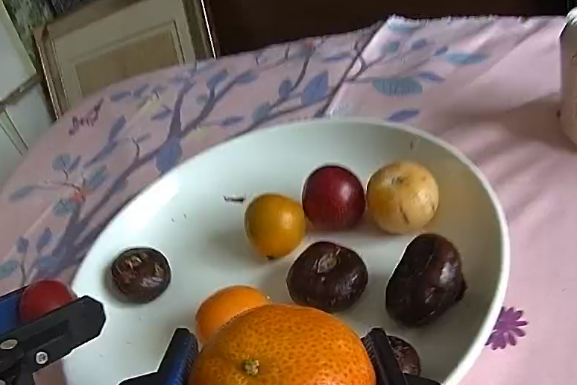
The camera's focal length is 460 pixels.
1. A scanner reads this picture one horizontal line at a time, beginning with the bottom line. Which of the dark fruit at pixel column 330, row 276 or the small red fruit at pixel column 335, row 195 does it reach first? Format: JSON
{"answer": "the dark fruit"}
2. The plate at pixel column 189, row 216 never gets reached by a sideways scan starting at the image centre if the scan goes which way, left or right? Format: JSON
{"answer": "right"}
